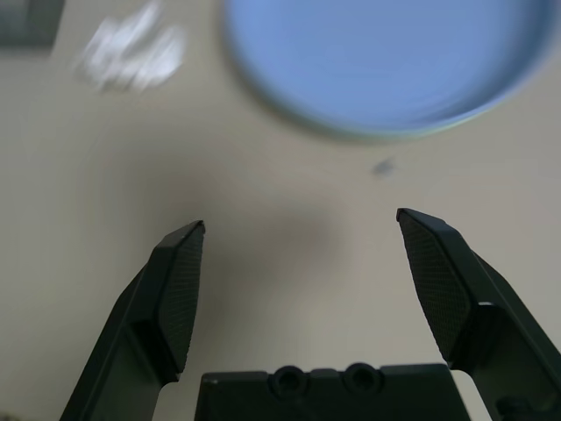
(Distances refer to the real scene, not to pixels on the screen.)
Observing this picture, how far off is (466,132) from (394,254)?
0.096 metres

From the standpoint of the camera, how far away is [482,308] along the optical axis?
7.6 cm

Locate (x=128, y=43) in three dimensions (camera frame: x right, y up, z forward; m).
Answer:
(-0.110, 0.124, 0.255)

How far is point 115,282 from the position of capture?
21.9 centimetres

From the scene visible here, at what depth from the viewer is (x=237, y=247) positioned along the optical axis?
221mm

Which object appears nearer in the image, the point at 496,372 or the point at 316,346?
the point at 496,372

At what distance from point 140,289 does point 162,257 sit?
1.3 cm

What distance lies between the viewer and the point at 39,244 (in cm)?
22.5

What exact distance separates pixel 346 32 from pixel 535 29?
11.7 cm

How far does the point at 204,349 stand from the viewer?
20.9 cm

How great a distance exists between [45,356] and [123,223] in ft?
0.306

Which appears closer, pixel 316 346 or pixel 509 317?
pixel 509 317

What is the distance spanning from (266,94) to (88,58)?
0.447ft

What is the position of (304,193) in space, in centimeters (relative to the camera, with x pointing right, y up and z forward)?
(1.9, 1.1, 22.7)

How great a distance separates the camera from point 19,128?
24.2 cm

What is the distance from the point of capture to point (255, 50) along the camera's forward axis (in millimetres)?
237

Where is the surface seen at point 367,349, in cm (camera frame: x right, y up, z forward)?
(5.5, -8.4, 20.6)

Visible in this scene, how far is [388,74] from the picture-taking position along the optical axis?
0.768ft

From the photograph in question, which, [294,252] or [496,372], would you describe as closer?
[496,372]

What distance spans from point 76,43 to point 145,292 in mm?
252

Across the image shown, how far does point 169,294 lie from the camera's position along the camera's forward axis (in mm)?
89
